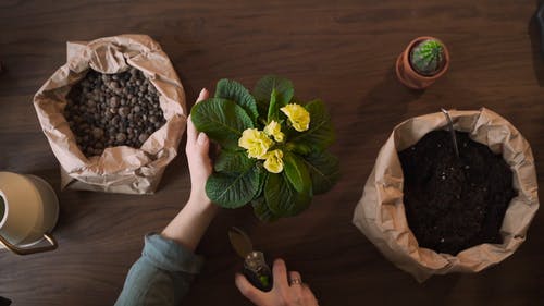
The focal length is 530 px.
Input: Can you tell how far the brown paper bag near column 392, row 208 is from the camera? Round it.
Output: about 66 cm
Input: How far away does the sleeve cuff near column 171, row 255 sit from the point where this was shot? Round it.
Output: about 68 cm
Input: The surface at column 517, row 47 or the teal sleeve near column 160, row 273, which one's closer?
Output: the teal sleeve near column 160, row 273
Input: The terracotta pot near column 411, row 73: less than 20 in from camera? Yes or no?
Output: no
